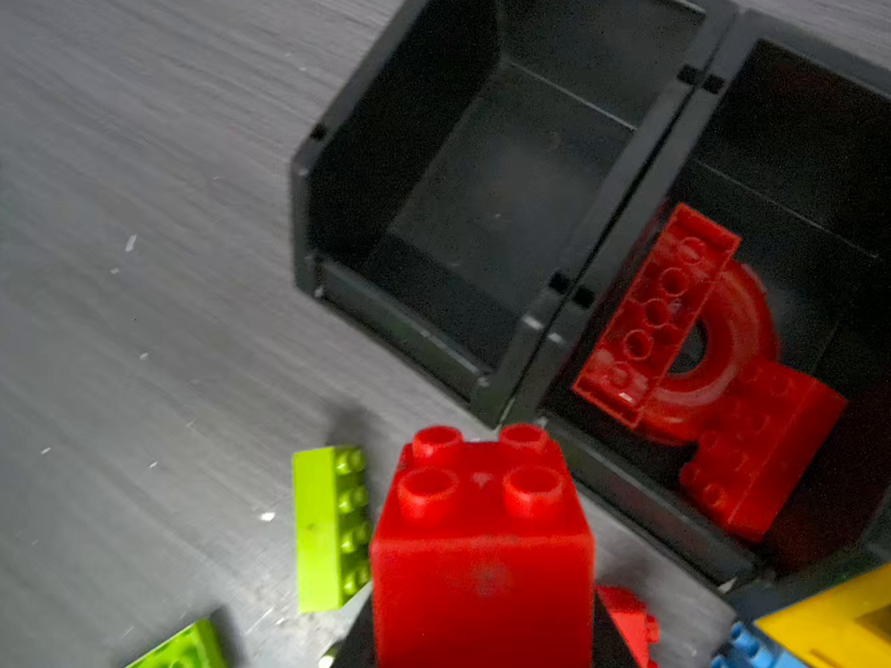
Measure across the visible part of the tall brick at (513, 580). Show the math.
Physical size ≈ 3.3 cm
Opposite edges: (372, 580), (594, 580)
Size in the image = 594 - 372 = 222 px
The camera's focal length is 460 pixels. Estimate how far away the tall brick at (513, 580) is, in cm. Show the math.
Distance = focal length * physical size / size in the image = 460 * 3.3 / 222 = 6.8 cm
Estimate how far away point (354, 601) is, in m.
0.224
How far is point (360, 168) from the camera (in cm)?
20.7
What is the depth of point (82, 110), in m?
0.302
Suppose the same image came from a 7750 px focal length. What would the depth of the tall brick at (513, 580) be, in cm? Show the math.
Distance = focal length * physical size / size in the image = 7750 * 3.3 / 222 = 115.2 cm
